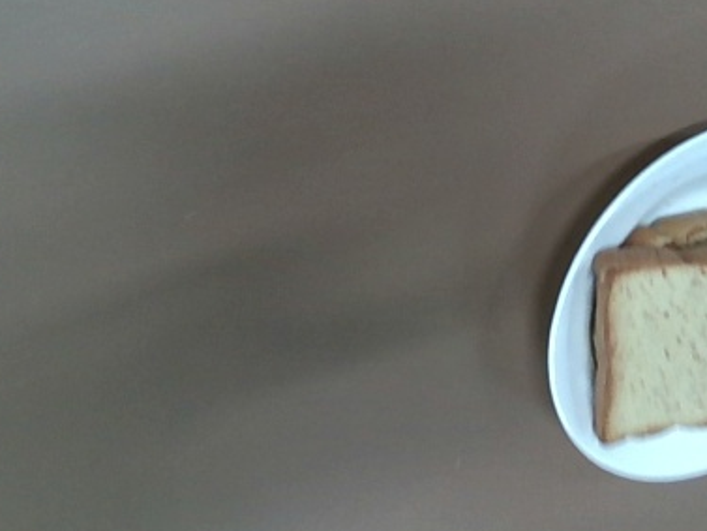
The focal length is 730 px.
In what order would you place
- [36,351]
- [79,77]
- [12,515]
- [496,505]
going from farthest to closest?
1. [496,505]
2. [12,515]
3. [36,351]
4. [79,77]

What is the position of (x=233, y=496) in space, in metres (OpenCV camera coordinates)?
(-0.063, 0.122, 0.388)

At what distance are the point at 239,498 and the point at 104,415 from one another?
0.09 meters

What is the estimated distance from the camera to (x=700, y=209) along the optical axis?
386 mm

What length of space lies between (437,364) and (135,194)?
17.5cm

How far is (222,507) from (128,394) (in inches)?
3.31

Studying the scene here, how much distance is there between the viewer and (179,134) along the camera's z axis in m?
0.32

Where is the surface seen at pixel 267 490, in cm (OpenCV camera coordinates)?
(-4.6, 12.1, 39.2)

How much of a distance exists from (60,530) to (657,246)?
1.091ft

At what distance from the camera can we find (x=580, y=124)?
0.36 metres

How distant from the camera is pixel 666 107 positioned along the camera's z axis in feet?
1.20

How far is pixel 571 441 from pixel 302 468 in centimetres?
16.7

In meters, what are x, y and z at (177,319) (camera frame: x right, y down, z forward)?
(-0.081, 0.025, 0.345)

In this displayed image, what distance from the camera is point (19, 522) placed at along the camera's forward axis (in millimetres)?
363

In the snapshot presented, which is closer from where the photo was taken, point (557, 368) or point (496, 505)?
point (557, 368)

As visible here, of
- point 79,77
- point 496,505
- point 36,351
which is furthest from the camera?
point 496,505

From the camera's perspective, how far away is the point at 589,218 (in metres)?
0.38

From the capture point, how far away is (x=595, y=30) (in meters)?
0.34

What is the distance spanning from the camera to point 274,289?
0.35 m

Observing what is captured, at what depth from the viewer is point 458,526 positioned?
436 millimetres

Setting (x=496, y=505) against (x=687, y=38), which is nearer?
(x=687, y=38)

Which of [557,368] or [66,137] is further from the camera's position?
[557,368]

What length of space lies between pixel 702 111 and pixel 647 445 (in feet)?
0.65
